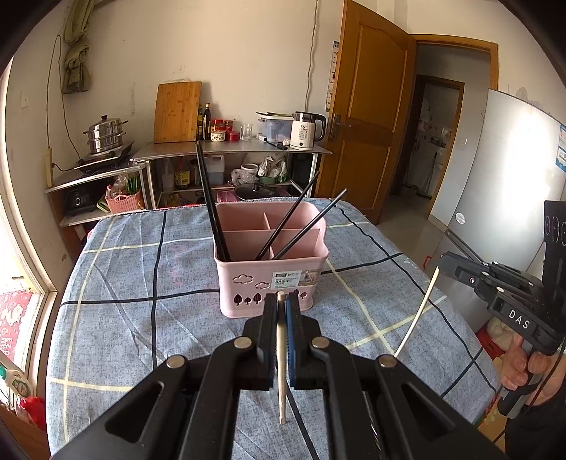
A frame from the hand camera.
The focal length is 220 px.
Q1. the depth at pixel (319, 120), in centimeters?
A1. 116.5 cm.

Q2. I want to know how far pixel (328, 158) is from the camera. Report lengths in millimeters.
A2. 1429 mm.

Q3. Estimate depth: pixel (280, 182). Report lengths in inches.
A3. 63.6 in.

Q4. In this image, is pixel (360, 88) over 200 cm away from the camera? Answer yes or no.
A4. No.

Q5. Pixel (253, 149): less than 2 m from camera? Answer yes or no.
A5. Yes.

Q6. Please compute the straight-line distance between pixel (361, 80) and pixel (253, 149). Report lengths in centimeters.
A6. 92.6 cm.

